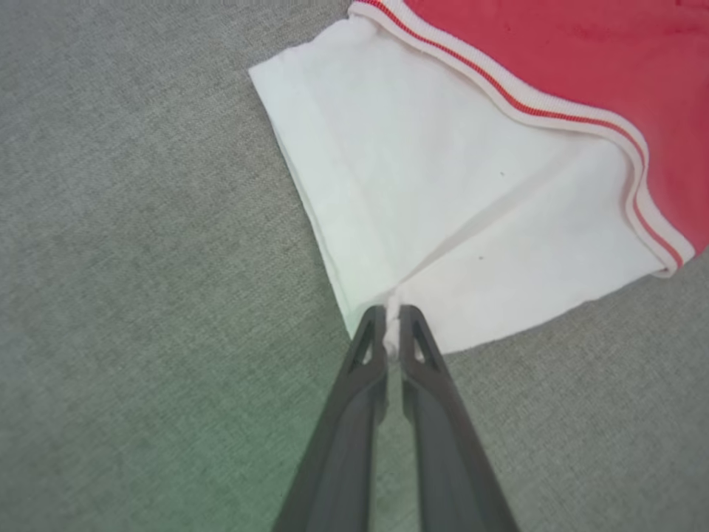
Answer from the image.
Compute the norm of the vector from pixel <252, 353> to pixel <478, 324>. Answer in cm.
7.9 centimeters or so.
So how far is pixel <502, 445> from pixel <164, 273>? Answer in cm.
It comes to 13.4 centimeters.
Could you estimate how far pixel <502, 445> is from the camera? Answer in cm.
Roughly 12.2 centimeters from the viewpoint.
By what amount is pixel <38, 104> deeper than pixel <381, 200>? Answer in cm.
I'd say 2.8 centimeters.
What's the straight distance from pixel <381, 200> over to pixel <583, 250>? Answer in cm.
That's roughly 7.7 centimeters.
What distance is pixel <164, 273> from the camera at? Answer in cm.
I'd say 13.5 centimeters.
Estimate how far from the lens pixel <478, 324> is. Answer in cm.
It's roughly 12.2 centimeters from the lens.
